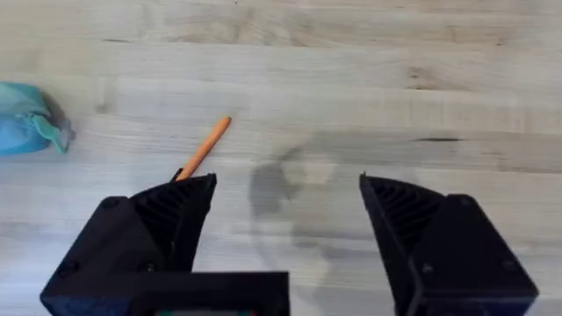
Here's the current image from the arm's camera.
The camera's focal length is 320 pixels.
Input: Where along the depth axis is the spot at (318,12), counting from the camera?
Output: The estimated depth of the spot at (318,12) from the camera is 0.384 metres.
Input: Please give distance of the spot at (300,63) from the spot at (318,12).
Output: A string stretched from the spot at (300,63) to the spot at (318,12) would measure 0.065 metres.
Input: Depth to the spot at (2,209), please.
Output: The z-distance from the camera to the spot at (2,209) is 0.391 metres.
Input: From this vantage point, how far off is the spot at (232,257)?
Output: The camera is separated from the spot at (232,257) by 0.381 metres.
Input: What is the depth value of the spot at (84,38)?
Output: The range from the camera to the spot at (84,38) is 0.392 metres.
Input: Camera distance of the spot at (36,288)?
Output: The distance from the camera to the spot at (36,288) is 0.388 metres.
